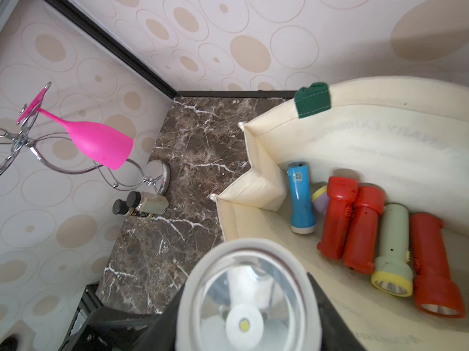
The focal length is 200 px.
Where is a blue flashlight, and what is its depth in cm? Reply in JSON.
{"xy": [303, 221], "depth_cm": 35.3}
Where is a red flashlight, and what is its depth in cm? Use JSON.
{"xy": [438, 299], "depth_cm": 22.9}
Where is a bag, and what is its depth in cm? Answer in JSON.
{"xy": [426, 138], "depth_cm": 21.1}
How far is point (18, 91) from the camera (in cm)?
48.3
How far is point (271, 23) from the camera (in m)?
0.38
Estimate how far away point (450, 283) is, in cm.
23.4
